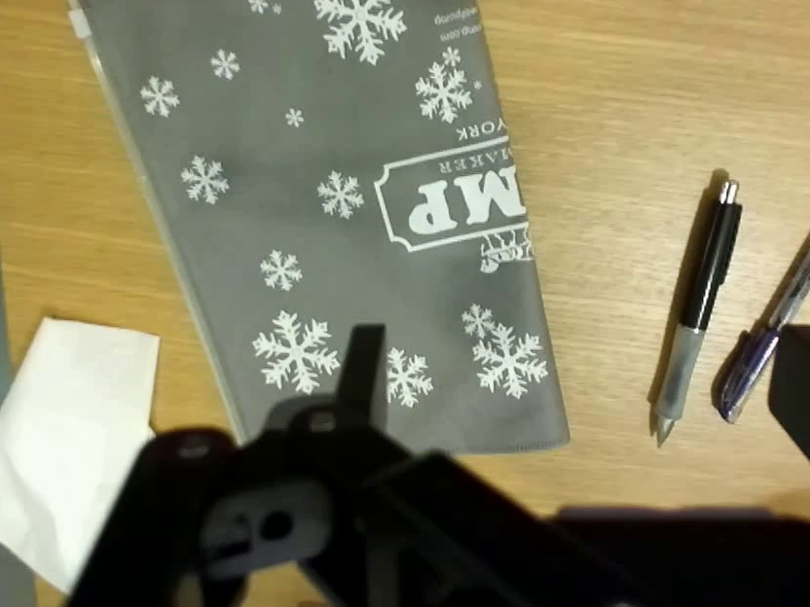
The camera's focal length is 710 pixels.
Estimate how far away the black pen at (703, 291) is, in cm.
37.0
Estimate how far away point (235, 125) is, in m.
0.334
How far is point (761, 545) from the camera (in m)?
0.091
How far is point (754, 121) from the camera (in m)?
0.330
